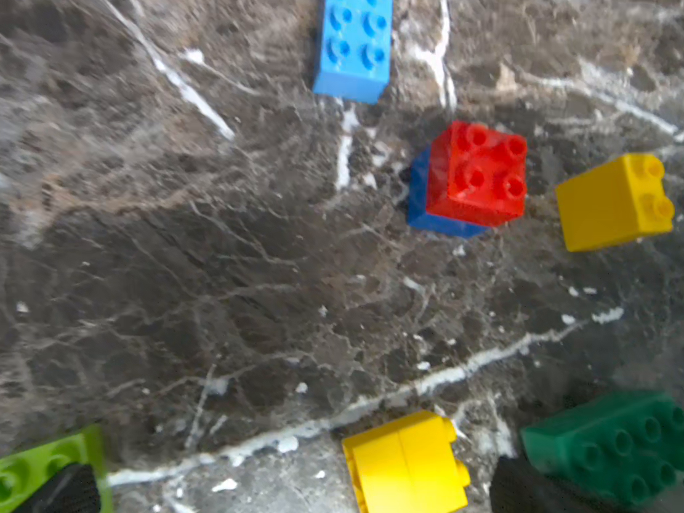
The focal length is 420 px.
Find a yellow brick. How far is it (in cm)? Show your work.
Location: (615, 206)
Edges: (604, 164), (624, 243)
Apparent size = √((624 - 604)² + (243 - 164)²) = 81 px
Real size ≈ 3.4 cm
Distance = focal length × real size / apparent size = 420 × 3.4 / 81 = 17.6 cm
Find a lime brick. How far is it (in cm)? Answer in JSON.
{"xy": [12, 476], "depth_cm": 13.1}
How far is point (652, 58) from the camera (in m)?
0.239
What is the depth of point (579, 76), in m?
0.229
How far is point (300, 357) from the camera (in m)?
0.175
